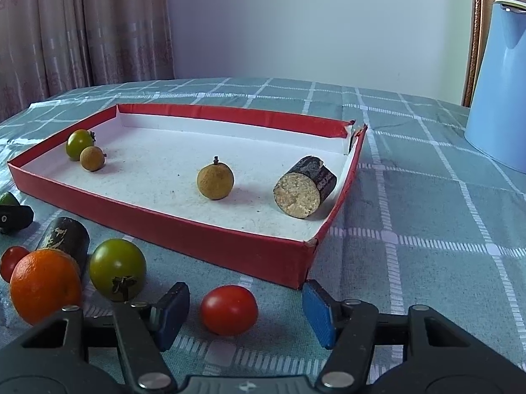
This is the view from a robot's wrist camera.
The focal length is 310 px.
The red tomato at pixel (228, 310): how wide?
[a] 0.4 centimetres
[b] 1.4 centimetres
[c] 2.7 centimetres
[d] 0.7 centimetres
c
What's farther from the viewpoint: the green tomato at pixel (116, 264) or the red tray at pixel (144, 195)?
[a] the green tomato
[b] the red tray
b
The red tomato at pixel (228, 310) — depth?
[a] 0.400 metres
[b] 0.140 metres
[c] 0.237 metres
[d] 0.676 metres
b
